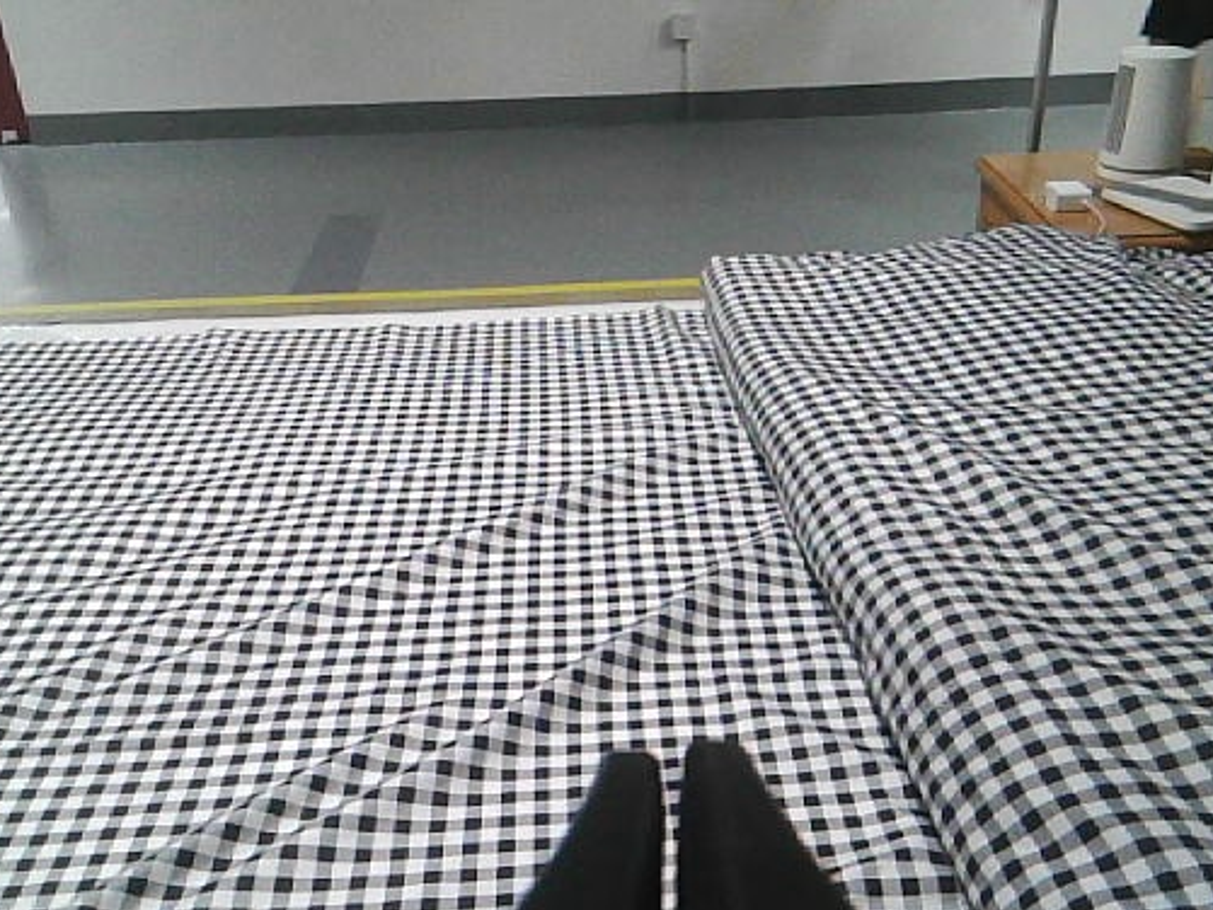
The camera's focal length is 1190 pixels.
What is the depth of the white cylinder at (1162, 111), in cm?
180.0
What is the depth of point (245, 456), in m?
1.18
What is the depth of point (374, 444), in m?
1.20
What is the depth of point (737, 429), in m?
1.20
